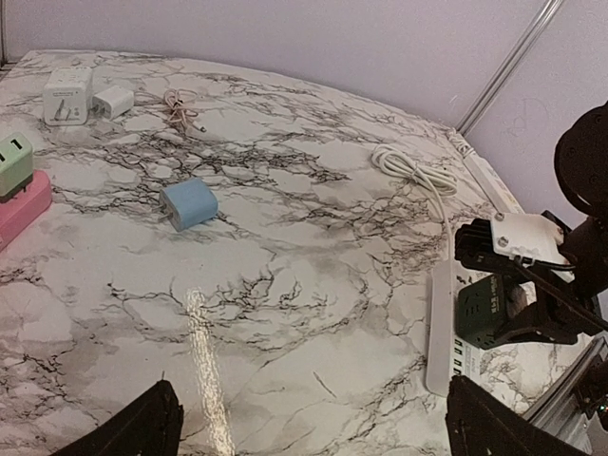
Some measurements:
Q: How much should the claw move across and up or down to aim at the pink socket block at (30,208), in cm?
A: 24.5 left / 2.2 up
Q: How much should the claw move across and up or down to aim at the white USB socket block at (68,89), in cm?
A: 27.5 left / 12.5 up
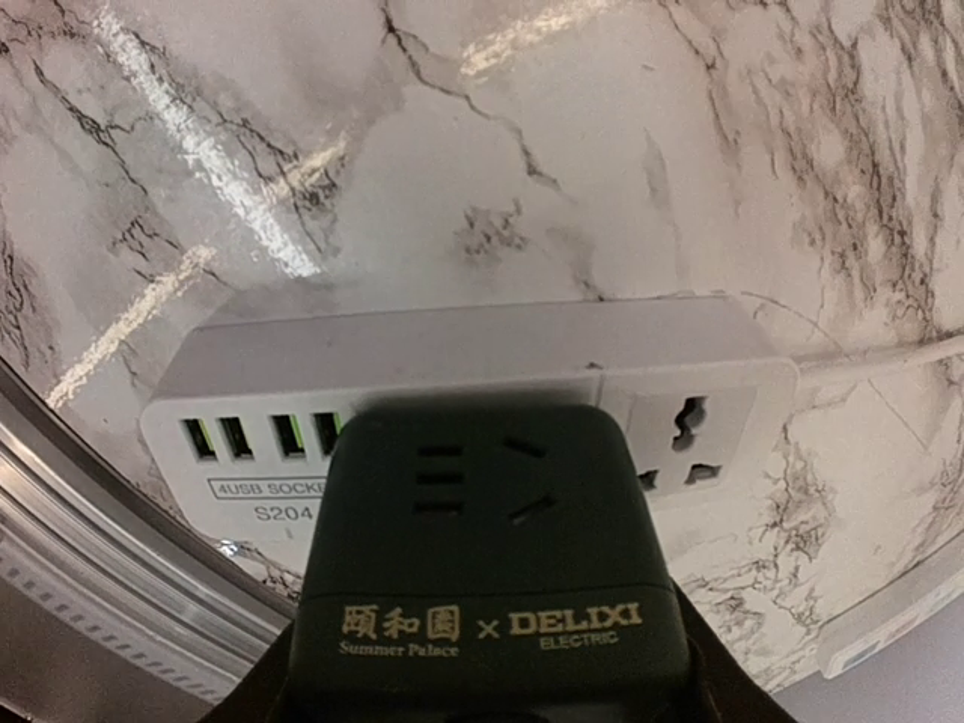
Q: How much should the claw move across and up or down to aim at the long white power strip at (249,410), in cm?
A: 4.7 left / 3.3 up
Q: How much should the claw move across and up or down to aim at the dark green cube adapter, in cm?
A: 0.1 right / 2.8 up
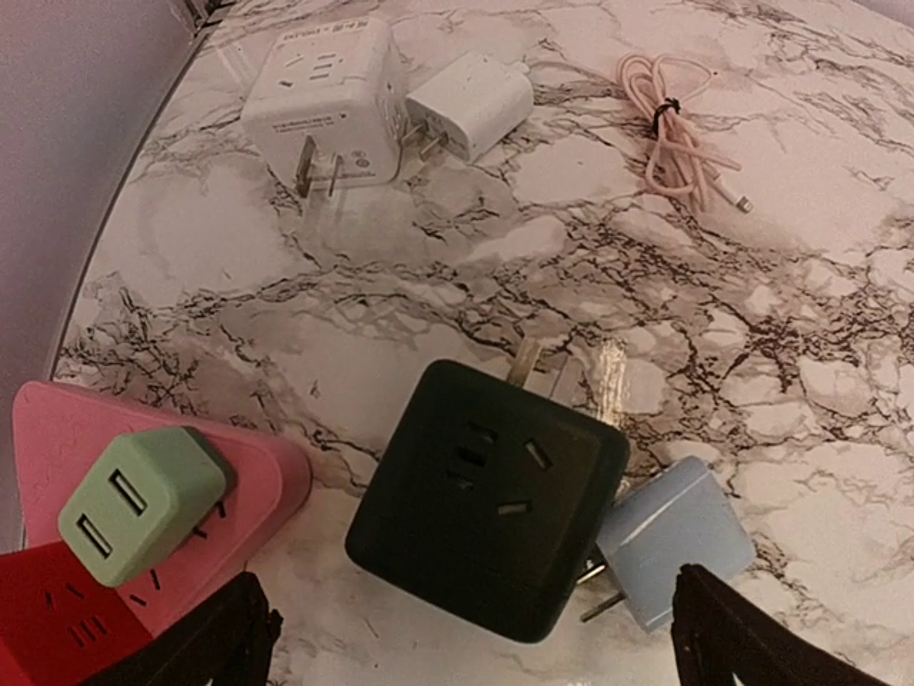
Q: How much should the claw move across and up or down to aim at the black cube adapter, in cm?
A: 0.5 right / 1.2 up
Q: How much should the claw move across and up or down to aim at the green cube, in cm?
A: 7.5 left / 1.8 up
